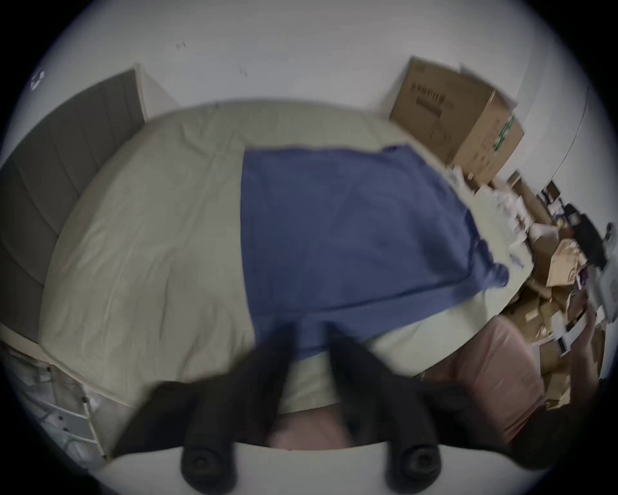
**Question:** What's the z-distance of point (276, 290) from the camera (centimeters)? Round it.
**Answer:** 22 centimeters

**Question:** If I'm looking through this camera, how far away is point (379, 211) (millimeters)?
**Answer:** 328 millimeters

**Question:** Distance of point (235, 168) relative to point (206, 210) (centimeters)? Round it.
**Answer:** 13 centimeters

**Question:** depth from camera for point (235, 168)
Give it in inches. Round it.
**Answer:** 13 inches

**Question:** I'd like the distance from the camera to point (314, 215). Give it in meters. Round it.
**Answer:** 0.30 meters

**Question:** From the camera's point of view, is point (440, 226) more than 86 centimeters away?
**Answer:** no

